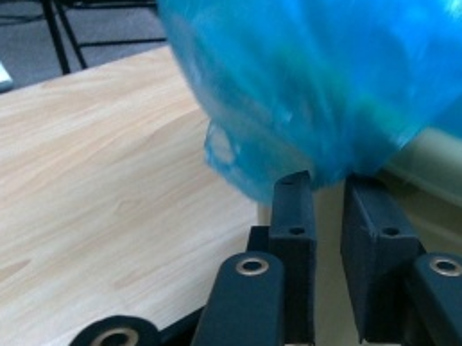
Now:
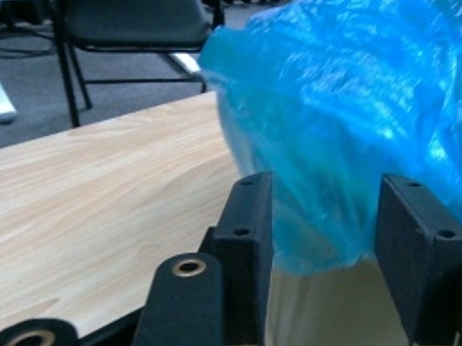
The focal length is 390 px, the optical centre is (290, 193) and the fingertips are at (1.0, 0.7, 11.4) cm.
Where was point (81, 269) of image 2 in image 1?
[55, 228]
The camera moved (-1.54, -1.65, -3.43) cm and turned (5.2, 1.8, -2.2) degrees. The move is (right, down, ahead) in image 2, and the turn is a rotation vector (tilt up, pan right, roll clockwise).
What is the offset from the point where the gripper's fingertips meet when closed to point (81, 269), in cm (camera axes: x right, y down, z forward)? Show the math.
In image 1: (55, 228)
Lens distortion: small
With the camera's turn undone = (55, 228) rotated by (-5.2, -1.8, 2.2) degrees = (33, 256)
Parallax in x = 33 - 81 = -48 px
Pixels from centre = 33 - 290 = -257 px
Depth = (focal length * move right - pixels from centre * move ahead) / parallax = (390 * (-1.54) - (-257) * (-3.43)) / (-48) = (-600.6 - 881.51) / (-48) = -1482.11 / (-48) = 30.9 cm
Right of the camera = (x - centre x) * depth / focal length = (81 - 290) * 30.9 / 390 = -16.6 cm
Down from the camera = (y - centre y) * depth / focal length = (269 - 193) * 30.9 / 390 = 6.0 cm
From the fingertips = (right, down, depth) - fingertips = (-16.6, 6.0, 30.9) - (1.0, 0.7, 11.4) = (-17.6, 5.3, 19.5) cm
If I closed now, would that point be between the fingertips? no
